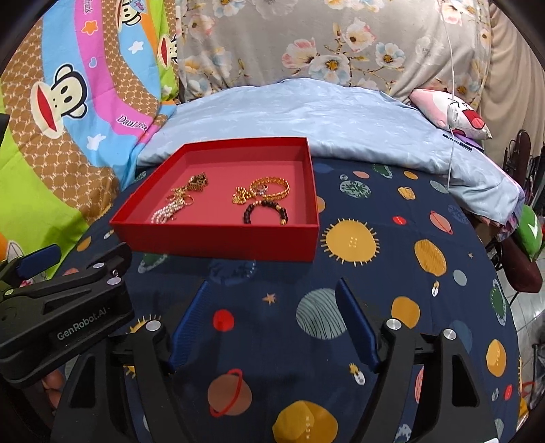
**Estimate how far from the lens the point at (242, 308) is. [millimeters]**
about 179 millimeters

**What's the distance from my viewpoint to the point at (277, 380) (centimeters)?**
about 13.2 centimeters

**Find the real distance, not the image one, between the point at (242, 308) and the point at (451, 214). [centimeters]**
about 35.9 centimeters

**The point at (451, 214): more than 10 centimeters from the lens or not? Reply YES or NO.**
YES

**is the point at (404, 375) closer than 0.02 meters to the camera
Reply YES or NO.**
NO

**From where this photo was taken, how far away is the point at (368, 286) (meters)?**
about 0.188 meters

